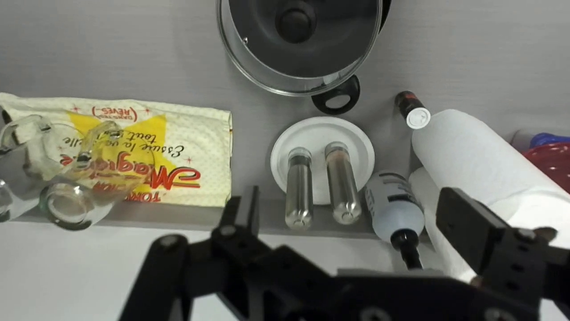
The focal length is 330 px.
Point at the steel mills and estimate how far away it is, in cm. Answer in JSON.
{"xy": [299, 192], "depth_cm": 60.7}
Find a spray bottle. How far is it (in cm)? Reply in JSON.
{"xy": [396, 210], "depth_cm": 63.5}
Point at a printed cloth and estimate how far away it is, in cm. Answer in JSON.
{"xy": [178, 147], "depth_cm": 73.9}
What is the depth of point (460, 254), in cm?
14.2
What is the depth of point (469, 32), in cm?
58.9
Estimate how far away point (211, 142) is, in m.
0.727
